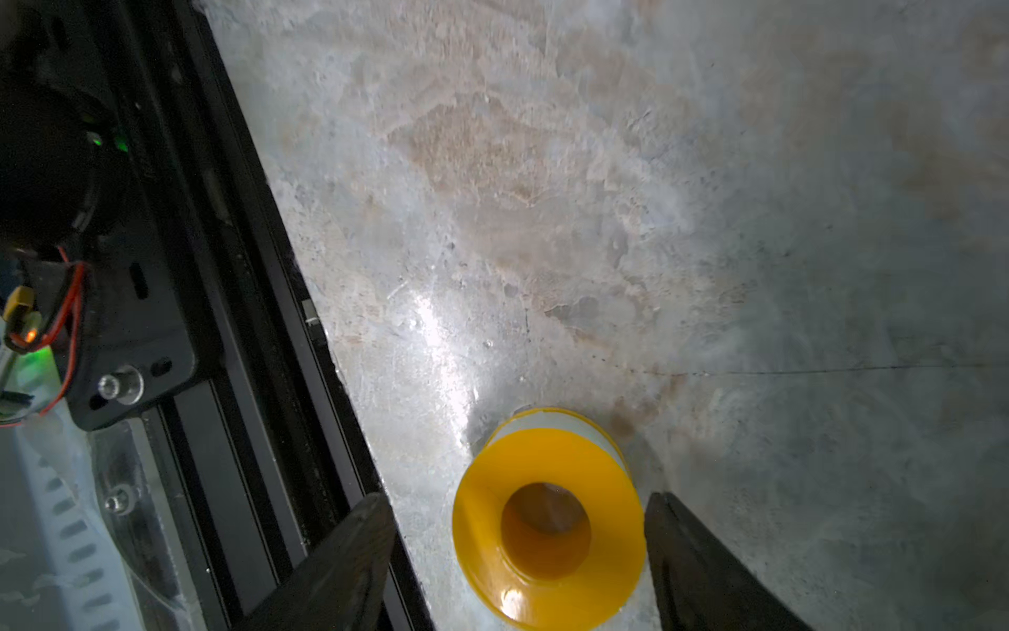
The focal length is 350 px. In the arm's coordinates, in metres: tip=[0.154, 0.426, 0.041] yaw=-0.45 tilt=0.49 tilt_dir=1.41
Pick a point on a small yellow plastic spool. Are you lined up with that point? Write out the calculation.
Small yellow plastic spool: at (530, 559)
Where the gripper would land: (522, 487)
Gap right in the picture ≈ 0.002 m
Gap up in the picture ≈ -0.025 m
Picture right, in the arm's axes = (cos(yaw), sin(yaw)) = (cos(-0.45), sin(-0.45)) = (0.900, -0.435)
Picture up, in the arm's axes = (-sin(yaw), cos(yaw)) = (0.435, 0.900)
Move = gap right × picture right + gap up × picture up = 0.002 × (0.900, -0.435) + (-0.025) × (0.435, 0.900) = (-0.009, -0.023) m
New position = tip + move = (0.154, 0.426) + (-0.009, -0.023) = (0.145, 0.403) m
Distance to move = √((-0.009)² + (-0.023)²) = 0.025 m
Lined up (within 0.02 m)? 0.025 ≥ 0.02, so no
